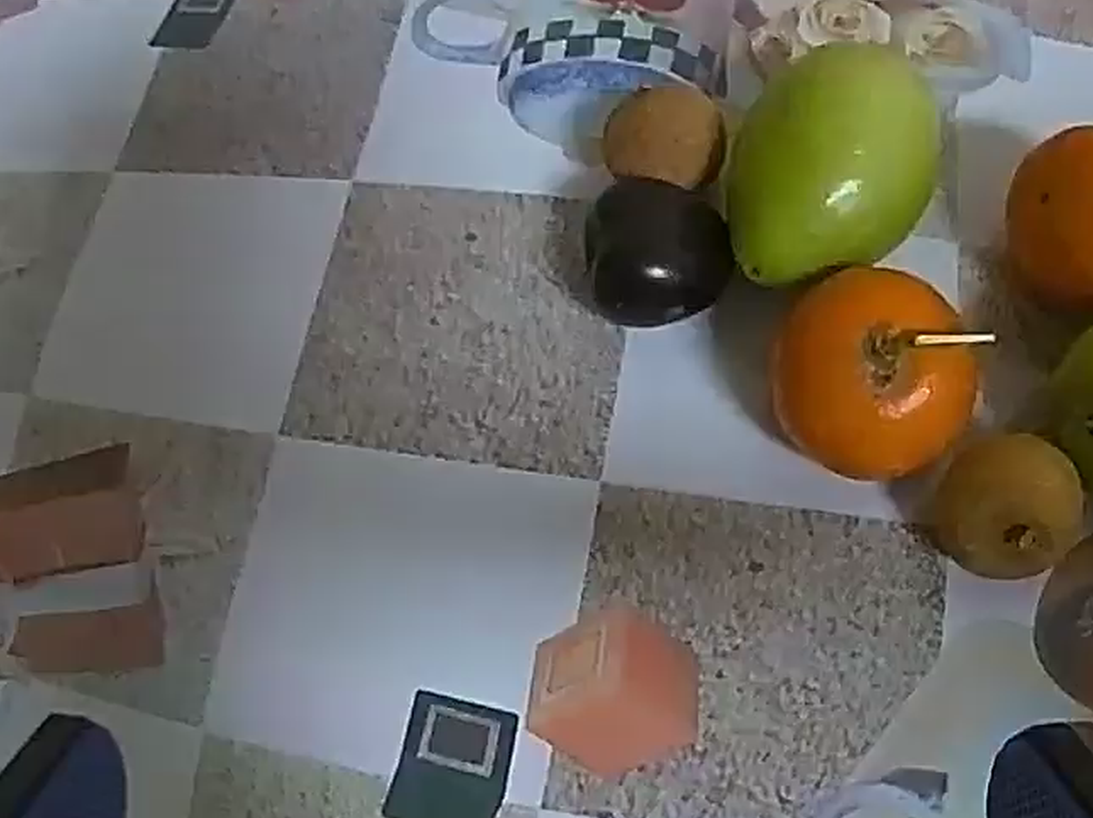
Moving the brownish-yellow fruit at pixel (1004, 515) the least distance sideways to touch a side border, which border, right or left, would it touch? right
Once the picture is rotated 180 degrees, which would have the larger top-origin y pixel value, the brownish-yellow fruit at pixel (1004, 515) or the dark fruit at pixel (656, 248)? the dark fruit
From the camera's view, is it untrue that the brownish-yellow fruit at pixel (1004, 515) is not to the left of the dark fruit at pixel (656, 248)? no
